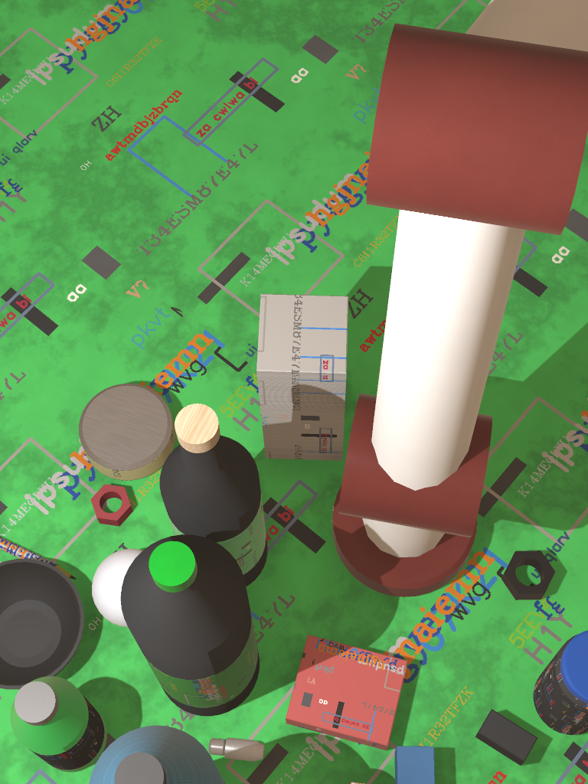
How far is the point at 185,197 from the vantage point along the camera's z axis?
51.94 inches

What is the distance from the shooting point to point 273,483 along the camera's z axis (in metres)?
1.196

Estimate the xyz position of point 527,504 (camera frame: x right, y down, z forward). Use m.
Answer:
(0.211, 0.101, 1.184)

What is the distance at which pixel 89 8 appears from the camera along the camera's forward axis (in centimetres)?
141.6

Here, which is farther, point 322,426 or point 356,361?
point 356,361

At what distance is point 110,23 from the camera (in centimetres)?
140.8

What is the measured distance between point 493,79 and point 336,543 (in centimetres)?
57.8

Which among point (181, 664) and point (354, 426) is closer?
point (181, 664)

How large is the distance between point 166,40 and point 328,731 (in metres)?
0.744

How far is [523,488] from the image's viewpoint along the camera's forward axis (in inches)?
46.85

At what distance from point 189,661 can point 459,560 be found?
30.7cm

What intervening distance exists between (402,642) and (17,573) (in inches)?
13.33

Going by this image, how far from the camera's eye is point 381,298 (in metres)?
1.270

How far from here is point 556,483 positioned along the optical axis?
3.909 ft

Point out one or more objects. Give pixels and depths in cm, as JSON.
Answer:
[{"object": "plug", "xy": [236, 749], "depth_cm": 108.6}, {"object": "block", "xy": [506, 737], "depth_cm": 107.7}]

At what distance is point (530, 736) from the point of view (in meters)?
1.078

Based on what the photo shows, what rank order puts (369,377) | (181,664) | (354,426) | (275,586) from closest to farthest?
(181,664) → (354,426) → (275,586) → (369,377)

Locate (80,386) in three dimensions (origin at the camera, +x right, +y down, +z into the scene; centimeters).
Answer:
(-20.1, -0.5, 123.8)
